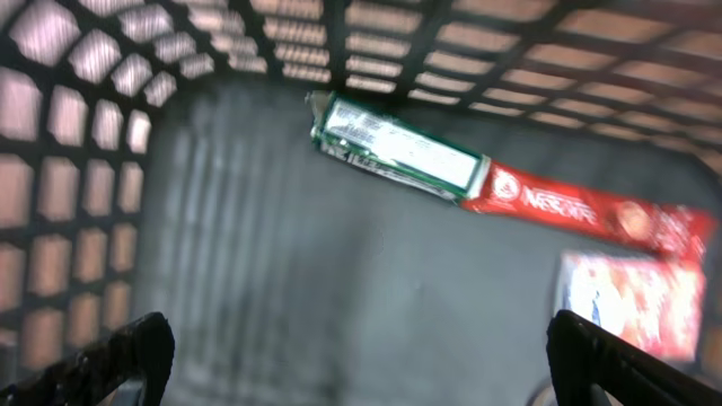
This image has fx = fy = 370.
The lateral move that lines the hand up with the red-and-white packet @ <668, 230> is twenty centimetres right.
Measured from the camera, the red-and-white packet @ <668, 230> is twenty-three centimetres away.
